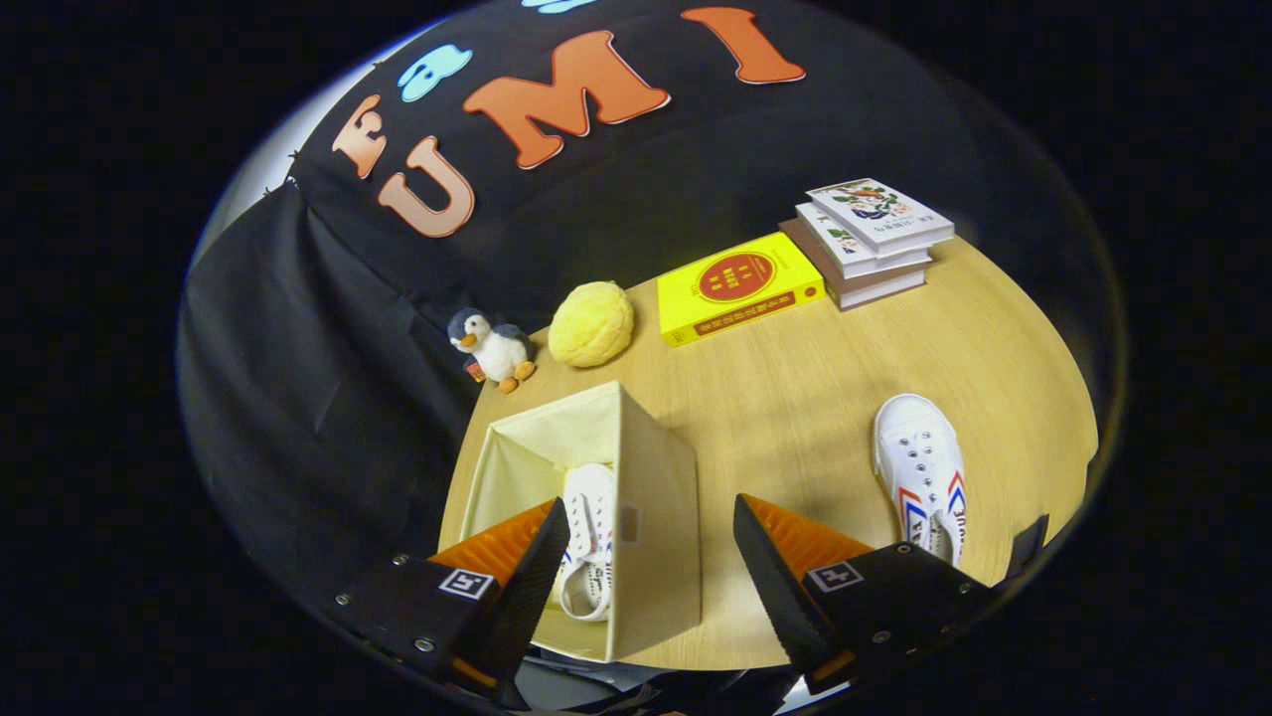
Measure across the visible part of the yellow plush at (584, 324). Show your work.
Real size ≈ 14.3 cm
Edge pixels: (551, 324), (633, 324)
Apparent size = 633 − 551 = 82 px
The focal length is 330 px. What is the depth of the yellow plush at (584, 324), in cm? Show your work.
Depth = focal length × real size ÷ apparent size = 330 × 14.3 ÷ 82 = 57.5 cm
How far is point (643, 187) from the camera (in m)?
0.59
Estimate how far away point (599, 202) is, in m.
0.64
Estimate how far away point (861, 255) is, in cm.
35.5
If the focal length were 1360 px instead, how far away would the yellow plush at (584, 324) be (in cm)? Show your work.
Depth = focal length × real size ÷ apparent size = 1360 × 14.3 ÷ 82 = 237.2 cm
